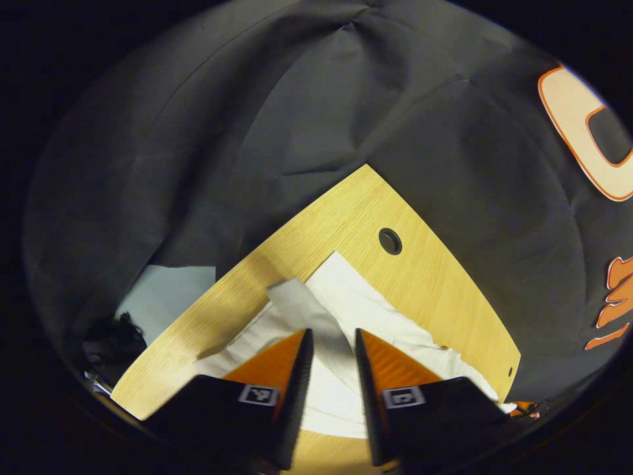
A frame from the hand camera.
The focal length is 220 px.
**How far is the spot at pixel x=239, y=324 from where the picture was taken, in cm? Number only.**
19.8

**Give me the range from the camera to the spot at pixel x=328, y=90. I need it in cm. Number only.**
25.1

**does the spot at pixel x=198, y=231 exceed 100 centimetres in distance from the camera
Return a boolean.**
False

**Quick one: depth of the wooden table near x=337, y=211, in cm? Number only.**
33.9

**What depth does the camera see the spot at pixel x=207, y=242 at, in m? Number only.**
0.685

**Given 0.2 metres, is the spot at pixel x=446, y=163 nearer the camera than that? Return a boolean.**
False

